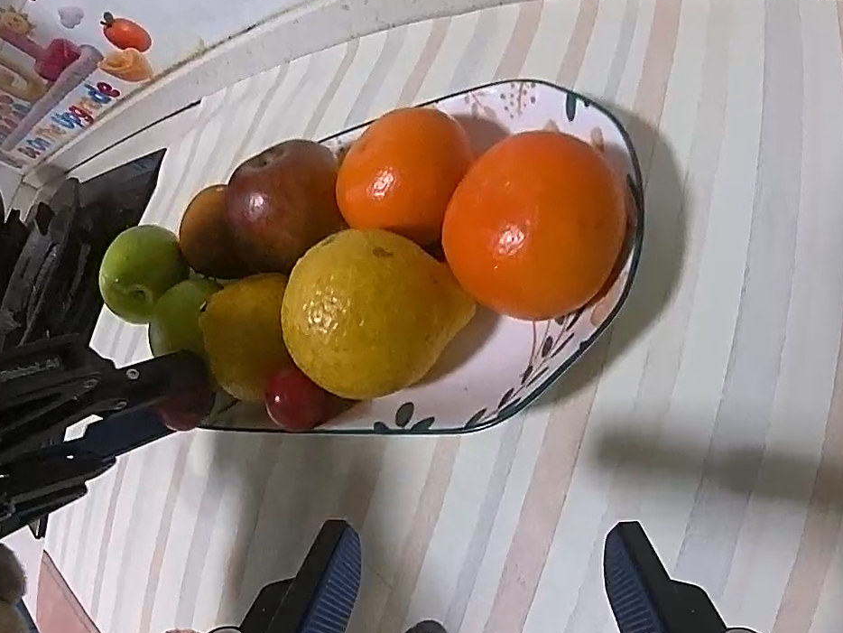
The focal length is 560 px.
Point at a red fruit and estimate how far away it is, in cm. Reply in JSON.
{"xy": [295, 402], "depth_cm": 19.8}
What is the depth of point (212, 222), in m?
0.244
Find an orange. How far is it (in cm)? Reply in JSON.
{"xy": [536, 218], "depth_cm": 15.2}
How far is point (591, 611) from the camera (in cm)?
16.9
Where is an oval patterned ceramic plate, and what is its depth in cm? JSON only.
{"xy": [501, 361], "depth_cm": 19.7}
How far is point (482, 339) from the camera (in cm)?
20.5
